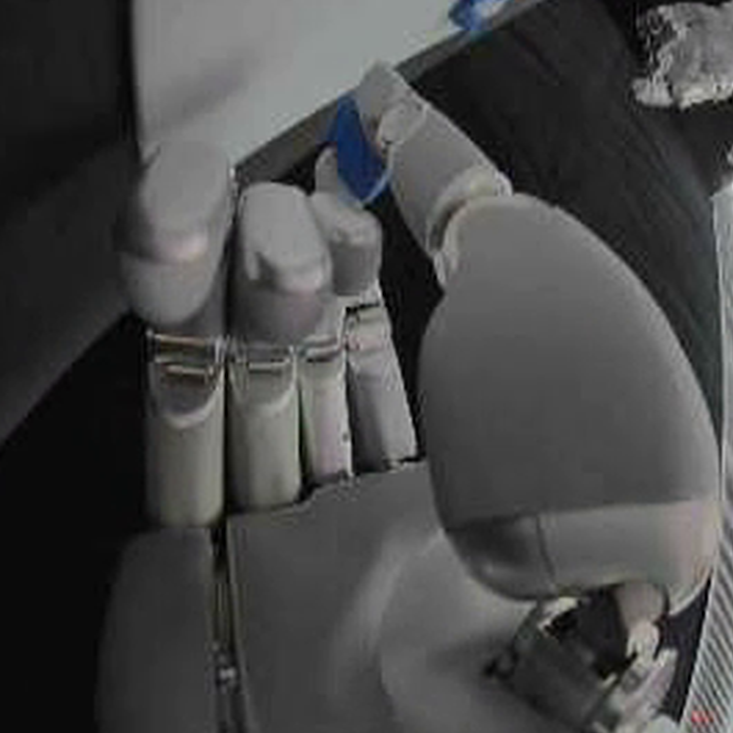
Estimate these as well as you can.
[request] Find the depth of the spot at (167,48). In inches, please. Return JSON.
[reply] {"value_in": 3.0}
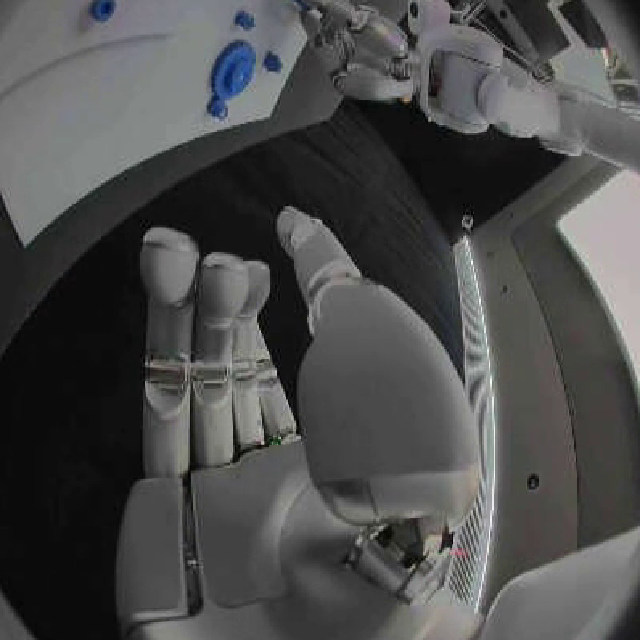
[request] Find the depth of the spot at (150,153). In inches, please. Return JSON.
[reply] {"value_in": 6.1}
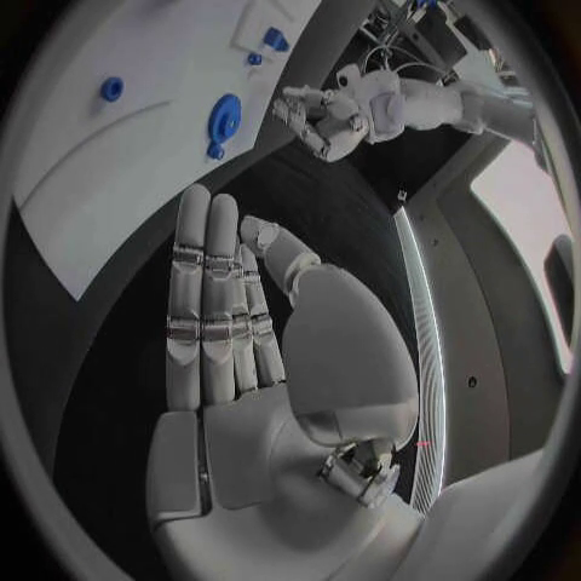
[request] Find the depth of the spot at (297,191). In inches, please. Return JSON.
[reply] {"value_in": 44.5}
